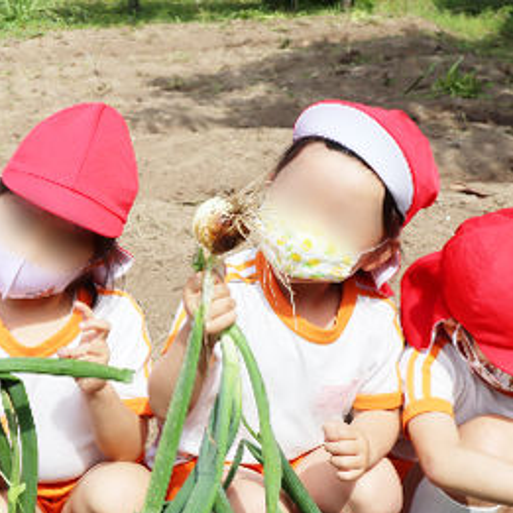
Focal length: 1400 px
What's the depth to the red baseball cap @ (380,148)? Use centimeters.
195.2 cm

